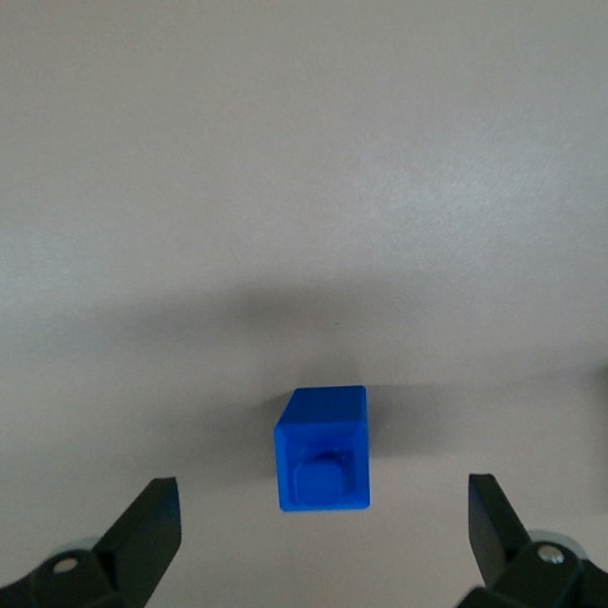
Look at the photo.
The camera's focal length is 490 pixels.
Along the tool's pointing axis, how far past the tip is the small bright blue plastic block located at (321, 430)? I need it in cm. Answer: roughly 8.8 centimetres
What left-right shift would put the TCP in line with the small bright blue plastic block located at (321, 430)? I need it in cm. Answer: left: 1.0 centimetres
